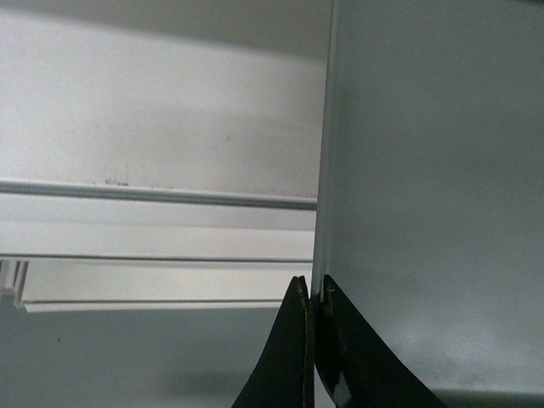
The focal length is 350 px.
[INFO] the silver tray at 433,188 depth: 12 centimetres
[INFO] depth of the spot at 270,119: 27 centimetres
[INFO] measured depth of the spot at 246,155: 25 centimetres
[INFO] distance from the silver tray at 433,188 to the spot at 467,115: 3 centimetres
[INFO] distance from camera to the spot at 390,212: 11 centimetres
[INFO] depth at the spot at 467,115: 13 centimetres
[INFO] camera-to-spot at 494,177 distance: 13 centimetres
